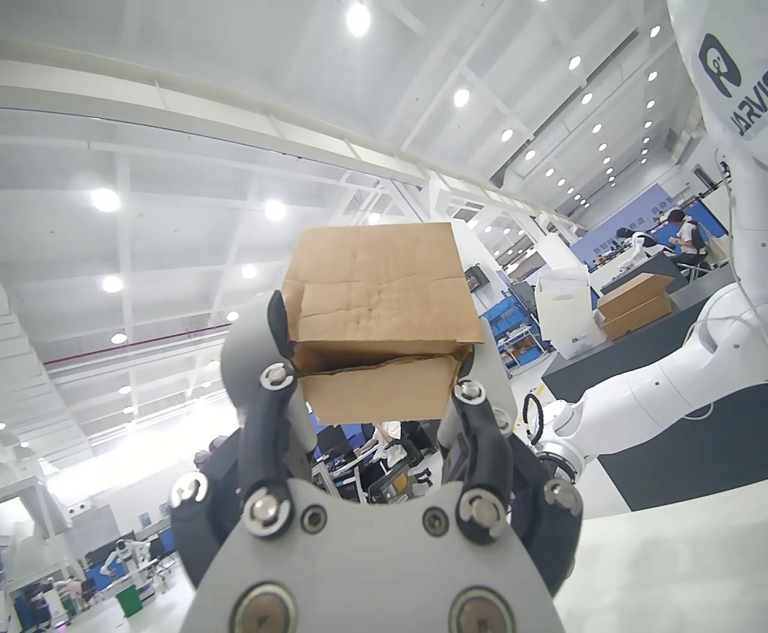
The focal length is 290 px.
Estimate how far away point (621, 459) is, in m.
1.04
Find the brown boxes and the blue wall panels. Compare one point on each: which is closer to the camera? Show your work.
Brown boxes: at (636, 303), depth ~ 98.6 cm
Blue wall panels: at (657, 207), depth ~ 588.3 cm
Comparison: 98.6 < 588.3
Closer: brown boxes
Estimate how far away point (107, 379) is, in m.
6.27
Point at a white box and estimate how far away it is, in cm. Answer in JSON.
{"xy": [567, 319], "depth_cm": 115.8}
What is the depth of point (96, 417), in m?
6.54
